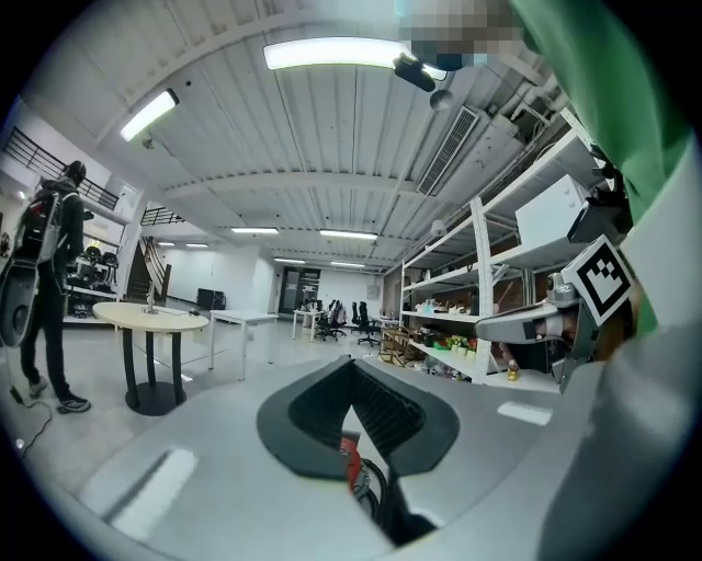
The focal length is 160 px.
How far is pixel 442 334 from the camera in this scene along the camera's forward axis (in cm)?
210.9

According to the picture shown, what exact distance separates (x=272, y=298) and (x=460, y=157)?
5947mm

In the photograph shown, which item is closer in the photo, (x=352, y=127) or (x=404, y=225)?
(x=352, y=127)

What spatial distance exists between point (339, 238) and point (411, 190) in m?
2.664

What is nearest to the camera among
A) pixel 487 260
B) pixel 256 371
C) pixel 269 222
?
pixel 487 260

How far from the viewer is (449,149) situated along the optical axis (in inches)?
50.53

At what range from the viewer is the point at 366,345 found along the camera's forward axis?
4287 millimetres

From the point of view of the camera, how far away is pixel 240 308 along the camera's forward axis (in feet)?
15.081

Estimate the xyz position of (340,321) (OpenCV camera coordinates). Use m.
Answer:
(-0.208, 1.294, 4.754)

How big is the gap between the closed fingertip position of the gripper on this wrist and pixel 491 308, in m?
1.308

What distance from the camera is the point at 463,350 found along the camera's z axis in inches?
56.81

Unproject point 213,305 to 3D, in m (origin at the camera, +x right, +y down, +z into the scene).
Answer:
(-4.365, 0.897, 4.483)

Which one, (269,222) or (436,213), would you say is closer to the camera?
(436,213)

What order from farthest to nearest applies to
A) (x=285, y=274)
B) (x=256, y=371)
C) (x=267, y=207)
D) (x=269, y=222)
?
(x=285, y=274)
(x=269, y=222)
(x=267, y=207)
(x=256, y=371)

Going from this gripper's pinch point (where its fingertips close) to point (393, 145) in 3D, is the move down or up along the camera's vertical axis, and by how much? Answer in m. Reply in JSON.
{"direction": "up", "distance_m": 1.643}

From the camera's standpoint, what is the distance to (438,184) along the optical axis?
1.864 m

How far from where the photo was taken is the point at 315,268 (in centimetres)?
562.1

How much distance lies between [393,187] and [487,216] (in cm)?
138.2

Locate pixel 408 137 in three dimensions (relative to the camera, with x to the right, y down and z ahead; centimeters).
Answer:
(69.4, -160.1, 148.5)

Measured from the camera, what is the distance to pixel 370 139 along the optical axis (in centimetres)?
159.8

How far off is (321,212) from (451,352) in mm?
3318

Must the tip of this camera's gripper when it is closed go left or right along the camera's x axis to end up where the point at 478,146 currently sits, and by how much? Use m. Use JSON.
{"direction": "right", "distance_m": 1.246}

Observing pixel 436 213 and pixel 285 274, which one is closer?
pixel 436 213

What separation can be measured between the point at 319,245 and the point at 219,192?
10.473ft

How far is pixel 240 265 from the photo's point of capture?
185.51 inches

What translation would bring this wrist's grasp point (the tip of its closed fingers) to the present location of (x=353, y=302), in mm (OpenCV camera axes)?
(197, 804, 5424)

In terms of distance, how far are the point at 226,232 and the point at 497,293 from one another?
19.800 ft
